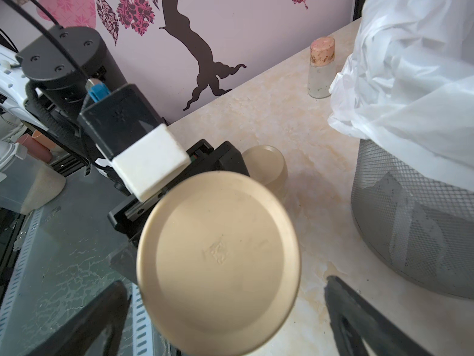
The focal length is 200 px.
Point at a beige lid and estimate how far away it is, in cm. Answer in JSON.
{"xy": [218, 255], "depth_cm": 11.1}
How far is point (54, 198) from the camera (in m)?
0.674
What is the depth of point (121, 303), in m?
0.091
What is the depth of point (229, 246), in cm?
11.2
